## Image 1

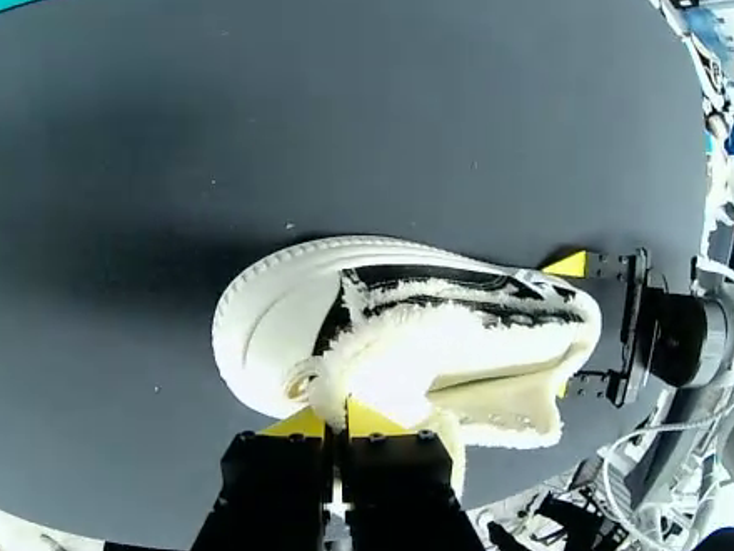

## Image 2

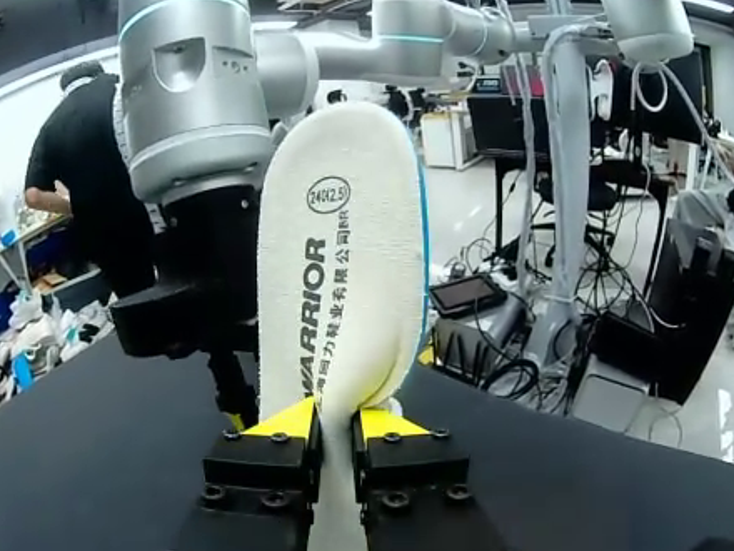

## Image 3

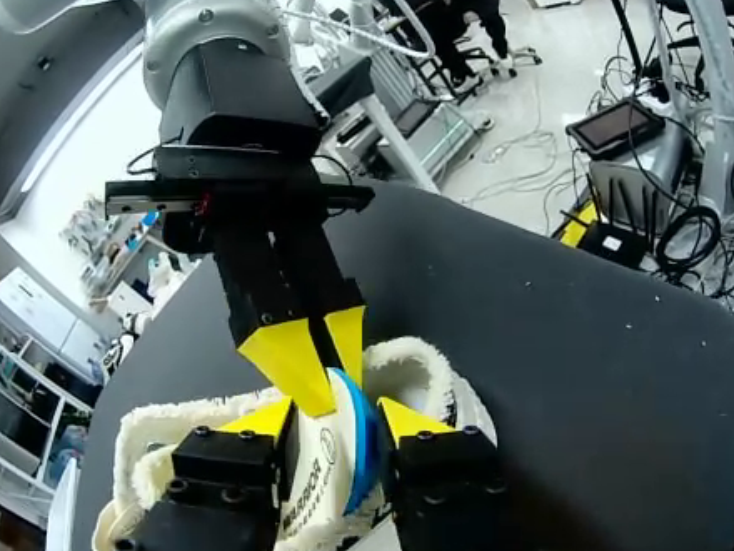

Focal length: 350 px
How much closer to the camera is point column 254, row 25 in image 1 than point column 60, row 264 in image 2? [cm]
255.6 centimeters.
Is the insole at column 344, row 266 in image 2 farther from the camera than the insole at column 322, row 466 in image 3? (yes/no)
Yes.
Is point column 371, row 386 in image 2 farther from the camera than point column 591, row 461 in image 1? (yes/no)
No.
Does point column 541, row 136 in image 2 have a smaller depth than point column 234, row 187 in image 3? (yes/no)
No.
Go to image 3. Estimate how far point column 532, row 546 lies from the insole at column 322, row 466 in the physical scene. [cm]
8.6 centimeters.
